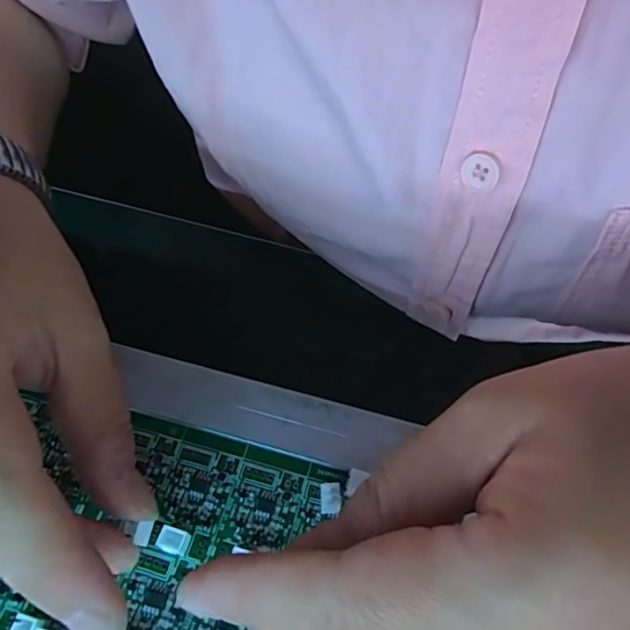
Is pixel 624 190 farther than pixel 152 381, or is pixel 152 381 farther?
pixel 152 381

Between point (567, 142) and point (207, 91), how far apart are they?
0.126 m

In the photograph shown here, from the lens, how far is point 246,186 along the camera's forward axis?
0.223 m

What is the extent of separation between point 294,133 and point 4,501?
5.74 inches

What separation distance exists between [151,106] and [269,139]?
0.237 meters

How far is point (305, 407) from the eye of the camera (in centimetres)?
18.0

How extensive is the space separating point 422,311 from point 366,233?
52mm

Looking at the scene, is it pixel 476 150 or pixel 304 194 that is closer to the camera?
pixel 476 150

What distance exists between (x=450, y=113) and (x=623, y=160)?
5.1 centimetres

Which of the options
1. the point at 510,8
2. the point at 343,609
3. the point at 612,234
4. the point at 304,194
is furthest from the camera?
the point at 304,194

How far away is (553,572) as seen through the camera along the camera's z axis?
78mm

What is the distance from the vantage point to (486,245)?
184 millimetres

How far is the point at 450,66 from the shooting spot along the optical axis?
15.2 centimetres

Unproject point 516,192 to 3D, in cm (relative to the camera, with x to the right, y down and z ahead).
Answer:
(6.5, -4.0, 16.7)

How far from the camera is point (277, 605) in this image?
0.099 meters

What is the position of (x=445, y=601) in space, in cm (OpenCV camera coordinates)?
(2.1, 4.6, 8.3)

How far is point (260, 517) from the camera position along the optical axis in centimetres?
16.2

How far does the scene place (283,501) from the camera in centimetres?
16.5

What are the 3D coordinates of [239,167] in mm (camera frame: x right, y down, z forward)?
(-32, -62, 216)

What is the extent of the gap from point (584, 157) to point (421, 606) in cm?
13.0

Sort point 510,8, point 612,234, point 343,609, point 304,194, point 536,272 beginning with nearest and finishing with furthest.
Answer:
point 343,609 → point 510,8 → point 612,234 → point 536,272 → point 304,194

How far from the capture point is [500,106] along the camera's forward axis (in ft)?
0.504

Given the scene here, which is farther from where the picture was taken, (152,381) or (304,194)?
(304,194)
